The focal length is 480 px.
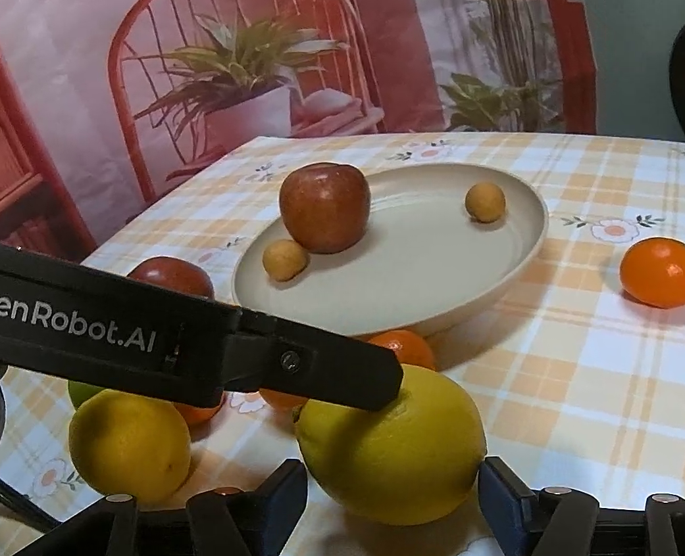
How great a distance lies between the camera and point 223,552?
68 mm

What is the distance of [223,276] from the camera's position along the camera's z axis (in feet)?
1.236

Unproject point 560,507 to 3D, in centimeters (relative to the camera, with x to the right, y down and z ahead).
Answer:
(4.2, 4.3, 8.1)

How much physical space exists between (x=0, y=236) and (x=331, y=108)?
1.942ft

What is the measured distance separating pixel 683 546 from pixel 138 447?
0.195 m

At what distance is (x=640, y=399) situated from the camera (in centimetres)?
17.2

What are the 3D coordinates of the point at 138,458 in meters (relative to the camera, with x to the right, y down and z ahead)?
(-0.088, 0.073, 0.185)

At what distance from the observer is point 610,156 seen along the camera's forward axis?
369 mm

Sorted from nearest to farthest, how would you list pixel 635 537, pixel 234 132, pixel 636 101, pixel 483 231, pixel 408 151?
pixel 635 537, pixel 483 231, pixel 408 151, pixel 234 132, pixel 636 101

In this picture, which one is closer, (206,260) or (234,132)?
(206,260)

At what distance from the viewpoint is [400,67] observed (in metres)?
0.807

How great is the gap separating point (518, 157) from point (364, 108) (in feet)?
1.542

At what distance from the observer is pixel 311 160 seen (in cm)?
55.4

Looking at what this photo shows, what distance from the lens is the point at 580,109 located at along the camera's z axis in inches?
36.75

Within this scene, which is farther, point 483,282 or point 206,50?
point 206,50

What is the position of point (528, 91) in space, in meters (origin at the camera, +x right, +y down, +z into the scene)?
(0.358, -0.385, 0.886)

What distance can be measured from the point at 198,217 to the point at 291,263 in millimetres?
237

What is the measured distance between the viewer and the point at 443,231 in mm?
322

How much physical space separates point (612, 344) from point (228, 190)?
0.457 metres

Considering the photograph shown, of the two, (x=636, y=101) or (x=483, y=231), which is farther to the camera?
(x=636, y=101)

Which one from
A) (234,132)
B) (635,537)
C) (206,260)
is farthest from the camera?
(234,132)

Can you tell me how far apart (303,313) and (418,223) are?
106 millimetres

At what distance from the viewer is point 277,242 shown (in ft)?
1.067
